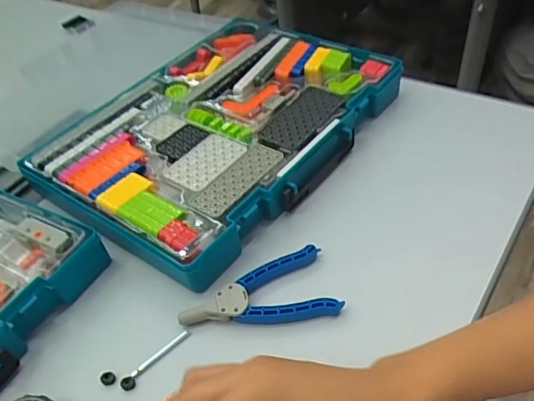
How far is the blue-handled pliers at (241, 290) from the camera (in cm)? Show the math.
Edge pixels: (179, 314), (319, 254)
Actual span parallel to the image plane ≈ 13.1 cm
Apparent span = sqrt((319 - 179)^2 + (314 - 254)^2) = 152 px
Focal length ≈ 470 px
Depth = focal length * actual span / apparent span = 470 * 13.1 / 152 = 40.5 cm
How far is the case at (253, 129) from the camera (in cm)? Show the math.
Edge pixels: (125, 250), (353, 47)
Actual span parallel to the image plane ≈ 34.2 cm
Apparent span = sqrt((353 - 125)^2 + (250 - 47)^2) = 305 px
Depth = focal length * actual span / apparent span = 470 * 34.2 / 305 = 52.7 cm
